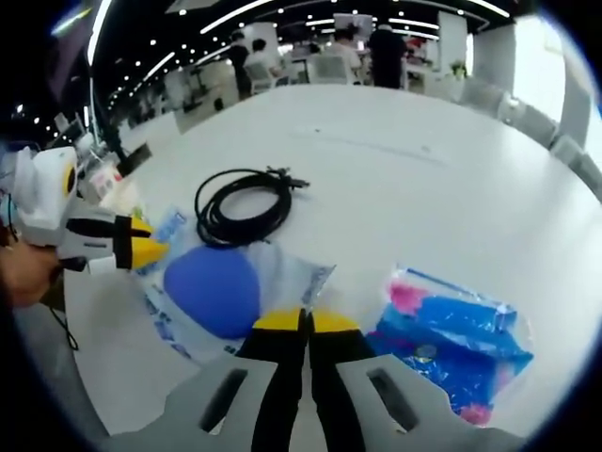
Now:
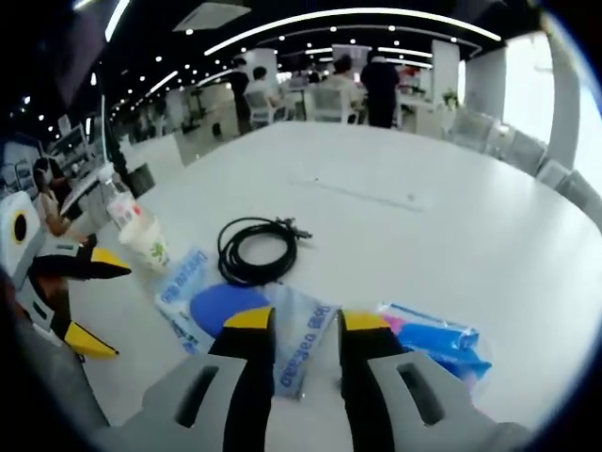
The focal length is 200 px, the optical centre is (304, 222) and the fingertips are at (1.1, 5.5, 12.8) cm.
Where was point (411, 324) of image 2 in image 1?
[434, 297]
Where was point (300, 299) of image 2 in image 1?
[293, 264]
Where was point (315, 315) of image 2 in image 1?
[310, 281]
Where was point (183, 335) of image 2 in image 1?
[155, 312]
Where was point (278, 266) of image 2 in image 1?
[267, 221]
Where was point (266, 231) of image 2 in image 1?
[255, 184]
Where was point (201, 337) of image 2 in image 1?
[175, 315]
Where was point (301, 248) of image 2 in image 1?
[296, 200]
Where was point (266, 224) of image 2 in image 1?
[254, 176]
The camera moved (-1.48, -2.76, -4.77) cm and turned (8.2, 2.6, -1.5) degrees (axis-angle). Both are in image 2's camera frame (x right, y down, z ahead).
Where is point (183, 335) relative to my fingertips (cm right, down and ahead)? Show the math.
Same point in image 1: (155, 312)
Lens distortion: too large to triangulate
Depth ≈ 16.8 cm
Right of the camera ≈ -13.6 cm
Down from the camera ≈ 12.8 cm
From the fingertips = (right, down, depth) - fingertips = (-13.6, 12.8, 16.8) - (1.1, 5.5, 12.8) = (-14.7, 7.3, 4.0) cm
If I closed now, would that point be between the fingertips? no
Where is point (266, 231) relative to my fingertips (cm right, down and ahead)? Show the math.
Same point in image 1: (255, 184)
Lens distortion: small
Corrected for the turn = (255, 184) rotated by (-8.2, -2.6, 1.5) degrees = (247, 211)
Parallax in y = 211 - 231 = -20 px
Pixels from centre = 211 - 222 = -11 px
Depth = (focal length × move down - pixels from centre × move ahead) / parallax = (200 × (-2.76) - (-11) × (-4.77)) / (-20) = (-552 - 52.47) / (-20) = -604.47 / (-20) = 30.2 cm
Right of the camera = (x - centre x) × depth / focal length = (266 - 304) × 30.2 / 200 = -5.7 cm
Down from the camera = (y - centre y) × depth / focal length = (231 - 222) × 30.2 / 200 = 1.4 cm
From the fingertips = (right, down, depth) - fingertips = (-5.7, 1.4, 30.2) - (1.1, 5.5, 12.8) = (-6.8, -4.1, 17.4) cm
If I closed now, would that point be between the fingertips? no
